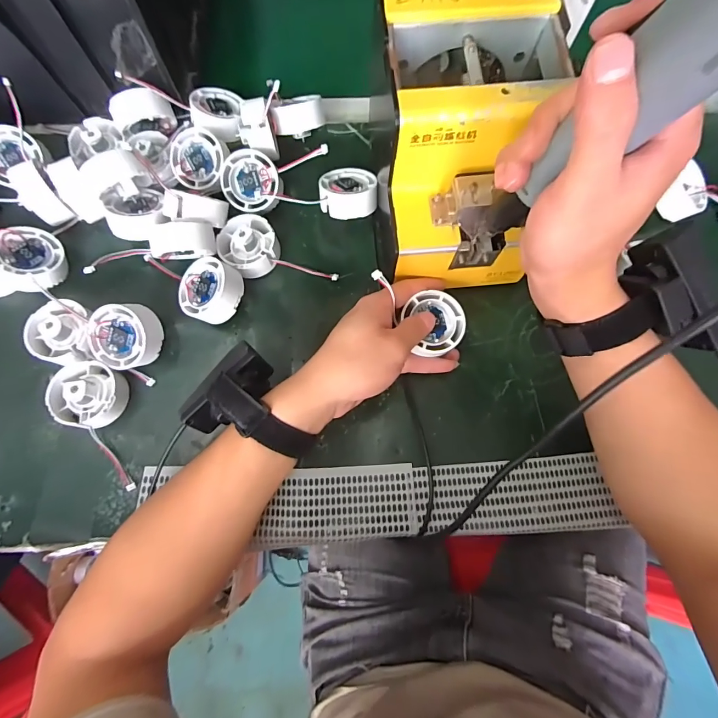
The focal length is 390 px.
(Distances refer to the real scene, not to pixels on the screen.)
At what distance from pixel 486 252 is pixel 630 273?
0.11 m

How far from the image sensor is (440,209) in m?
0.30

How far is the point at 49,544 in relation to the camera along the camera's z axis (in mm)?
311

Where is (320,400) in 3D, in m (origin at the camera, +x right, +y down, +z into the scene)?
(-0.026, 0.028, 0.265)

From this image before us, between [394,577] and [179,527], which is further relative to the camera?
[394,577]

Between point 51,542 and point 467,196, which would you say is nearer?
point 467,196

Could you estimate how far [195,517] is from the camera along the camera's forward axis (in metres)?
0.25

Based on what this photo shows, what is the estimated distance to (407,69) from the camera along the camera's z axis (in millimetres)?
299

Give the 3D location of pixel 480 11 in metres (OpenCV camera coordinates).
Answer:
(0.083, -0.239, 0.267)

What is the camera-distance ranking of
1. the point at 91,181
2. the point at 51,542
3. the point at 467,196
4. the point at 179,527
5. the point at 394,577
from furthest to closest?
the point at 394,577 > the point at 91,181 > the point at 51,542 > the point at 467,196 > the point at 179,527

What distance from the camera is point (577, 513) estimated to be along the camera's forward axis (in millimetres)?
298

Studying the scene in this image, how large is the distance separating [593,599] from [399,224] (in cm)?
48.5

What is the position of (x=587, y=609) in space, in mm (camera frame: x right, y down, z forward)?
(264, 290, 450)

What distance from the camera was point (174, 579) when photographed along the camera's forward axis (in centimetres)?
24.4

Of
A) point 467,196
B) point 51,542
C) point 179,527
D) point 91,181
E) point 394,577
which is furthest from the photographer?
point 394,577

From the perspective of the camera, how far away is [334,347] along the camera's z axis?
0.27 meters

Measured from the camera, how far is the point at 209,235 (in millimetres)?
353

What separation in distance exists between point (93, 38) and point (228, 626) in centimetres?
113.8

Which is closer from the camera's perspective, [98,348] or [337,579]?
[98,348]

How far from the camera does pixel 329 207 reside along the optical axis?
363mm

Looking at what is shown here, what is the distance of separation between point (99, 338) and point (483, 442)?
34.0 cm

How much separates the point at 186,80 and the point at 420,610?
2.094 feet

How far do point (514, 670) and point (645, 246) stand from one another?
41.7 centimetres
